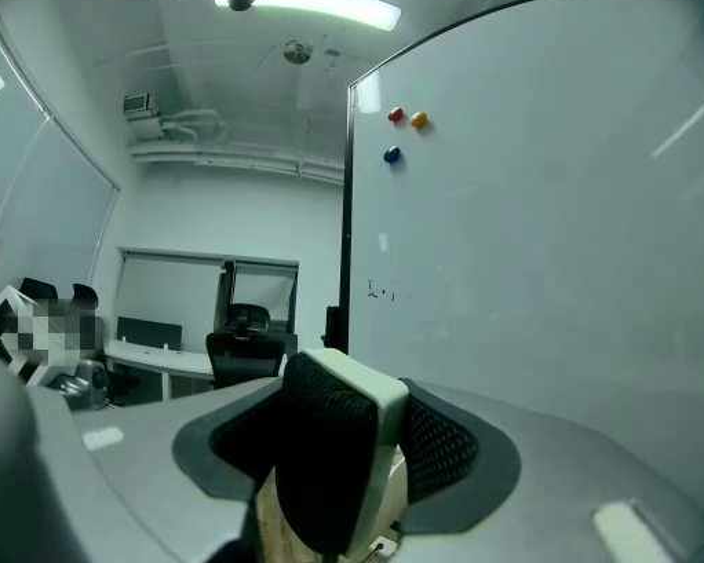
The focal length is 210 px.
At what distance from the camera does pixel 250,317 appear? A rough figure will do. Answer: The depth is 1.22 m.
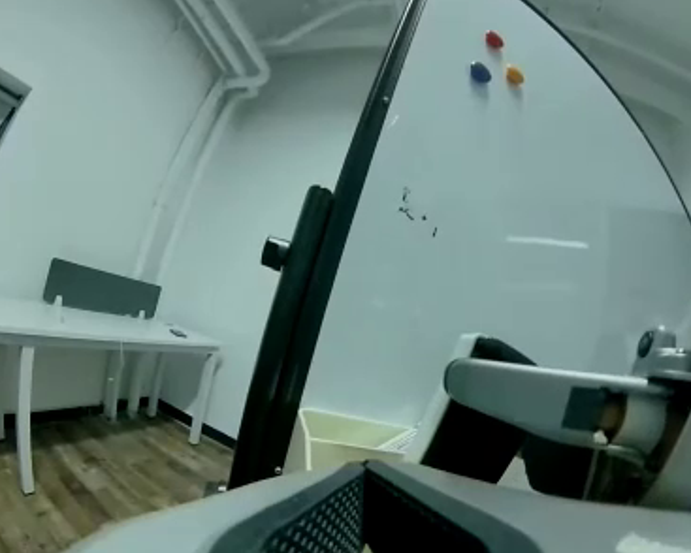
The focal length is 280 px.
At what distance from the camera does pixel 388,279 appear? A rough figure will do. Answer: The depth is 0.24 m.
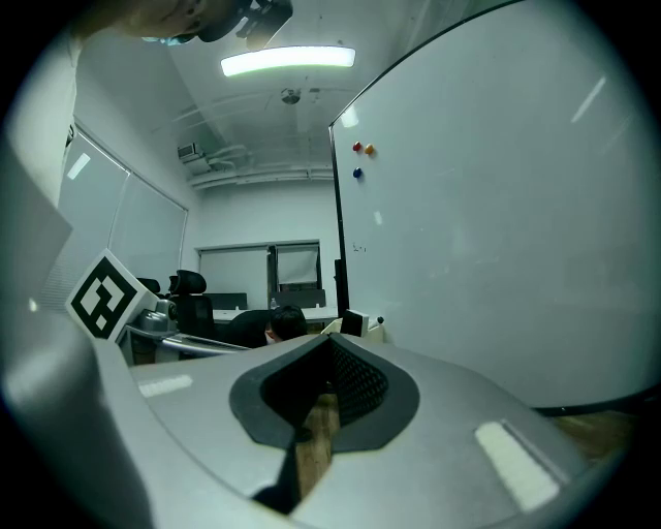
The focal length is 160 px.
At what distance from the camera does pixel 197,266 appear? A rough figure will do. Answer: The depth is 2.19 m.
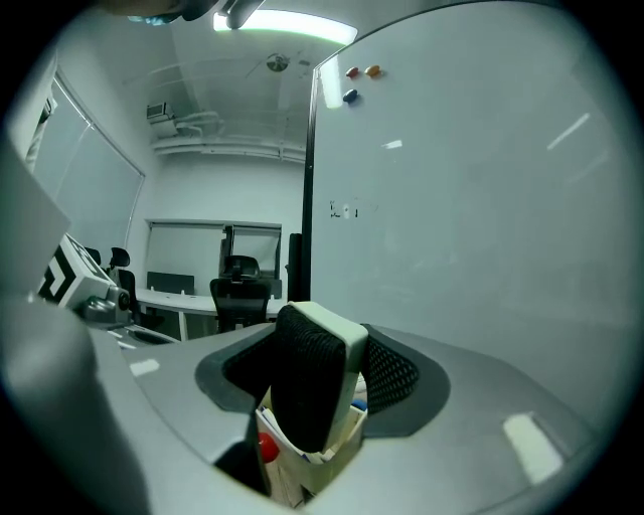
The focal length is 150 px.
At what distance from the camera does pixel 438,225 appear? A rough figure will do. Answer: The depth is 0.11 m.
